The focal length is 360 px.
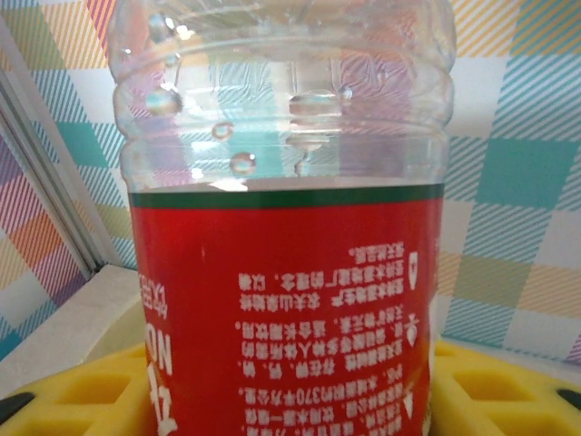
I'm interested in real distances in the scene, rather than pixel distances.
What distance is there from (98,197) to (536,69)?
0.741 metres

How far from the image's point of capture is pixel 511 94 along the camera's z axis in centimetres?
37.4

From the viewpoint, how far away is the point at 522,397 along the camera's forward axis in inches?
2.48

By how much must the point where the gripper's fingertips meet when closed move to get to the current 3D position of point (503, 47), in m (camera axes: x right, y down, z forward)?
(0.216, -0.207, 0.261)

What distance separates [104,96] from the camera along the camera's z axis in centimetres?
56.8

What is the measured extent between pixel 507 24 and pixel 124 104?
40.7 cm

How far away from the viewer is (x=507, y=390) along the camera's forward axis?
0.224 feet

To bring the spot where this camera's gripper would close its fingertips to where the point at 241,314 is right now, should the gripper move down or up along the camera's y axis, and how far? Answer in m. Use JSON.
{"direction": "up", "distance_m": 0.021}

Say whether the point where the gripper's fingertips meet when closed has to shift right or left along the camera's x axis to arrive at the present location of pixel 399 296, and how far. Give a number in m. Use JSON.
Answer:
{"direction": "right", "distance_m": 0.017}

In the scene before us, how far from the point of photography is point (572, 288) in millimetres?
476

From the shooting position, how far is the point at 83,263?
2.757 ft

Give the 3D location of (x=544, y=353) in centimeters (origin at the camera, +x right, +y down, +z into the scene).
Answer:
(40.3, 21.0, 55.2)

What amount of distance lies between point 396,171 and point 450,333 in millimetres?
631

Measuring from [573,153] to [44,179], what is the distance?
85.9 cm

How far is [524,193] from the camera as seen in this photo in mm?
428

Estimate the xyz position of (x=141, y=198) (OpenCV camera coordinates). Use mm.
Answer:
(-25, -4, 61)

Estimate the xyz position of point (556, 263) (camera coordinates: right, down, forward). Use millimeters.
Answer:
(356, 59, 464)

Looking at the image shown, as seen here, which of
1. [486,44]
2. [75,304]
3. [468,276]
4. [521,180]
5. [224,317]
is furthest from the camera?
[75,304]

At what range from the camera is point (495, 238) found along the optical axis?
1.556ft

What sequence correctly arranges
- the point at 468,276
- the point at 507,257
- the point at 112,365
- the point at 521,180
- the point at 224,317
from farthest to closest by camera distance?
the point at 468,276, the point at 507,257, the point at 521,180, the point at 112,365, the point at 224,317

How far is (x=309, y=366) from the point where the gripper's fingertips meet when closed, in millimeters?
43

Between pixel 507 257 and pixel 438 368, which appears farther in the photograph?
pixel 507 257

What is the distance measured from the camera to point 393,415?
0.191 feet

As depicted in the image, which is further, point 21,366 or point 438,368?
point 21,366

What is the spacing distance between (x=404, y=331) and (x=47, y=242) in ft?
2.878

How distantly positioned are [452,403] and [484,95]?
0.408 metres
